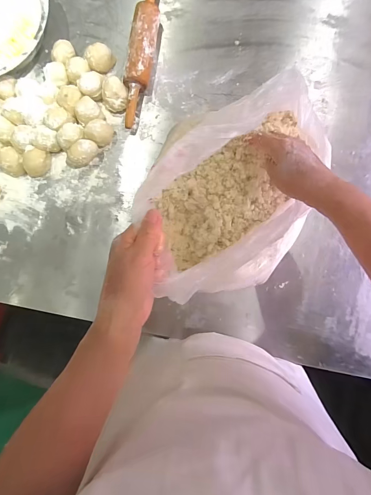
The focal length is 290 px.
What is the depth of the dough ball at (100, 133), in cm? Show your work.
Opposite edges: (86, 124), (111, 141)
Physical span: about 6.4 cm
Span in pixels = sqrt((111 - 86)^2 + (141 - 124)^2) = 30 px
Depth = focal length * physical span / span in pixels = 290 * 6.4 / 30 = 61.9 cm
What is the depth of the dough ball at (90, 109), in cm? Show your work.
Opposite edges: (82, 96), (91, 120)
Physical span: about 5.3 cm
Span in pixels = sqrt((91 - 82)^2 + (120 - 96)^2) = 26 px
Depth = focal length * physical span / span in pixels = 290 * 5.3 / 26 = 59.1 cm
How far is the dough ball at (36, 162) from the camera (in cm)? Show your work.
Opposite edges: (36, 147), (36, 177)
Physical span: about 6.3 cm
Span in pixels = 177 - 147 = 30 px
Depth = focal length * physical span / span in pixels = 290 * 6.3 / 30 = 60.9 cm
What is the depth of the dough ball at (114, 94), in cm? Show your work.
Opposite edges: (114, 75), (114, 113)
Physical span: about 7.9 cm
Span in pixels = 113 - 75 = 38 px
Depth = focal length * physical span / span in pixels = 290 * 7.9 / 38 = 60.3 cm
